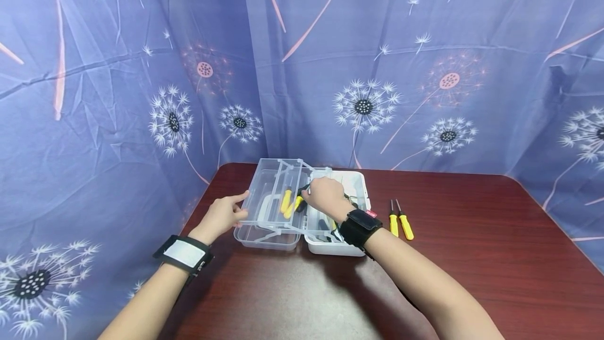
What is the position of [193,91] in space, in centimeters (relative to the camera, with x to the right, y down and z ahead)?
(-27.5, -22.5, 58.6)

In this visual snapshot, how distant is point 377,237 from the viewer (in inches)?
14.58

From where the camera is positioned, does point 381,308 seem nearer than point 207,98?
Yes

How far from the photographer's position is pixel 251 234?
602 millimetres

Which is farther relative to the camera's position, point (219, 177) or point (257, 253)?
point (219, 177)

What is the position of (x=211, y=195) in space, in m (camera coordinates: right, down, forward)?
(-0.276, 0.089, 0.705)

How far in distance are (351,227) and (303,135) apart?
0.390 m

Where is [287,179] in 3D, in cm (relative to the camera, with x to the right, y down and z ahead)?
(-3.4, 3.1, 62.5)

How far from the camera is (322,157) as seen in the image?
76.5cm

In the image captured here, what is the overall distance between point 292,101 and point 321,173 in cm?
23.9

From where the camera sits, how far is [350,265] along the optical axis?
52.1 centimetres

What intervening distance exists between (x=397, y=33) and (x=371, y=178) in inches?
18.29

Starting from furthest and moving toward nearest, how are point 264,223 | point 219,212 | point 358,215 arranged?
point 264,223 > point 219,212 > point 358,215

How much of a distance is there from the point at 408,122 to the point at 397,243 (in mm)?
420

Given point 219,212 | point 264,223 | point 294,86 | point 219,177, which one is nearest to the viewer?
point 219,212

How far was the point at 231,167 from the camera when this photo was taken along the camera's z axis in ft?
2.630

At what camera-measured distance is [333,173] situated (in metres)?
0.674

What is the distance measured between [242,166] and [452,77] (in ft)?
2.231

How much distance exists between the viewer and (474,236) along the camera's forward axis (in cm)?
55.8

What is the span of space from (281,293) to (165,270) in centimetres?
23.7

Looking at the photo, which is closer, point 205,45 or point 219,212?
point 219,212

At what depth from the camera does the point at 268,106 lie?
62.2 cm

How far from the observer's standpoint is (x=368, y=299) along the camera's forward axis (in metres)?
0.464
